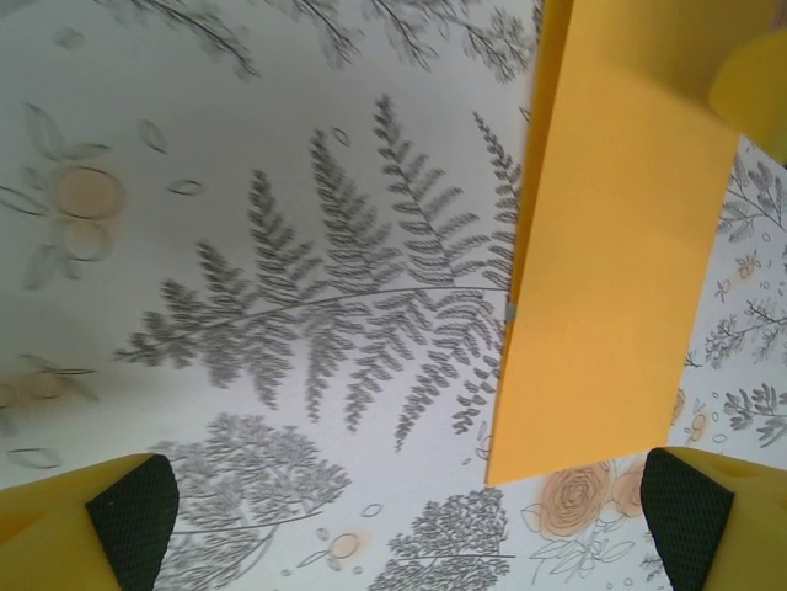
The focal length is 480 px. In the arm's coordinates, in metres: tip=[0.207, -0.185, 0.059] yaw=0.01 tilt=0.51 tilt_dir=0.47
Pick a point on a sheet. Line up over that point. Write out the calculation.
Sheet: pixel (615, 283)
Spot straight below the gripper: (329, 385)
Offset right in the picture: about 0.105 m
Offset up in the picture: about 0.019 m
Picture right, in the arm's axes = (cos(yaw), sin(yaw)) = (cos(0.01), sin(0.01)) = (1.000, 0.010)
Picture up, in the arm's axes = (-sin(yaw), cos(yaw)) = (-0.010, 1.000)
Move = offset right * picture right + offset up * picture up = 0.105 * (1.000, 0.010) + 0.019 * (-0.010, 1.000) = (0.105, 0.020) m
Goal = tip + move = (0.207, -0.185) + (0.105, 0.020) = (0.312, -0.165) m
Length of the move = sqrt(0.105^2 + 0.020^2) = 0.107 m
Lined up before the move (within 0.02 m)? 0.107 >= 0.02, so no
